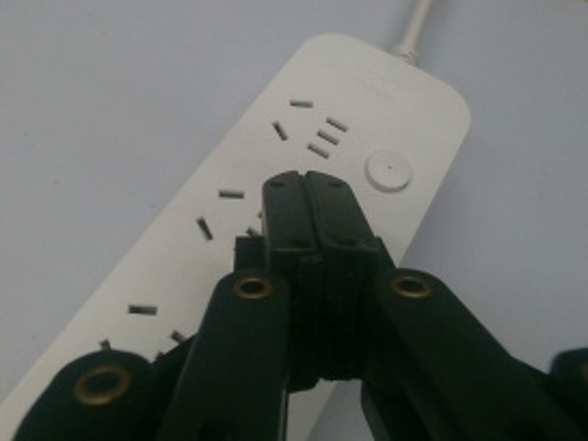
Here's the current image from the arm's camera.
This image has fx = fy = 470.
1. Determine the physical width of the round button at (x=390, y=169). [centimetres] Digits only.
1.5
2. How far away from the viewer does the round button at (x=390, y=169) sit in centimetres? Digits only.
15.1
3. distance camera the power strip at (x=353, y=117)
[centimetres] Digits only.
16.1
